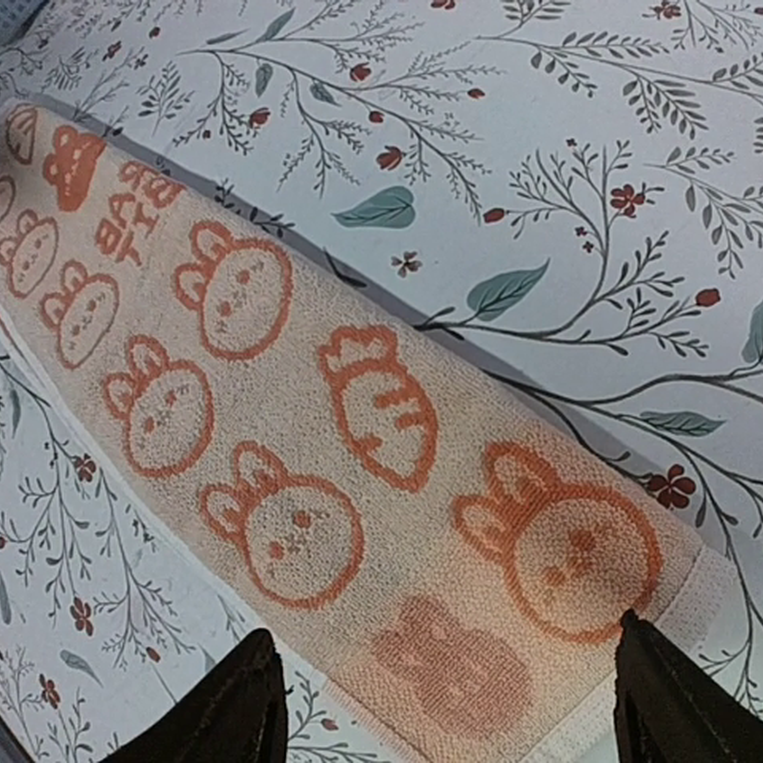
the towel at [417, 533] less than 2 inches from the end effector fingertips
No

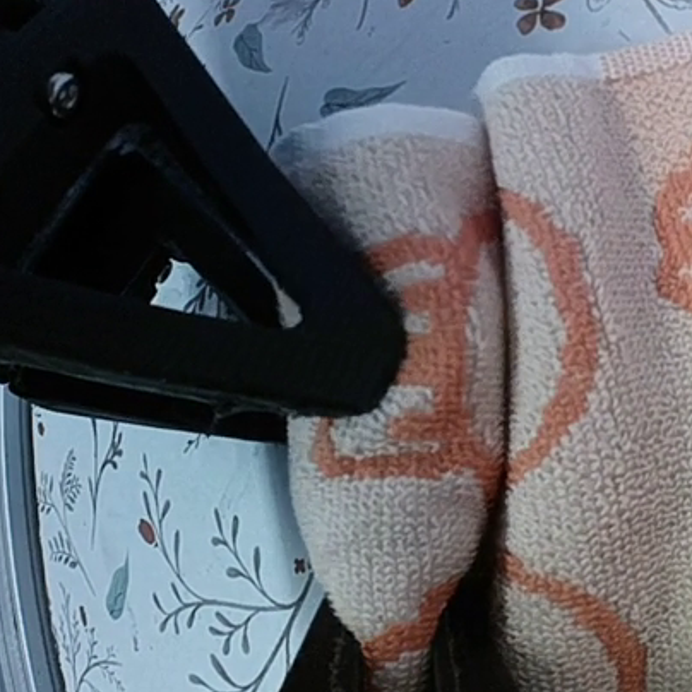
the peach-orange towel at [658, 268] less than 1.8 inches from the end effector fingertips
No

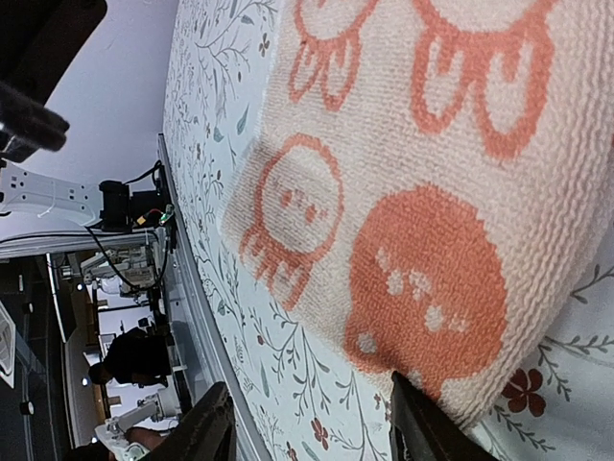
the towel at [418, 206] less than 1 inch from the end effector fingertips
No

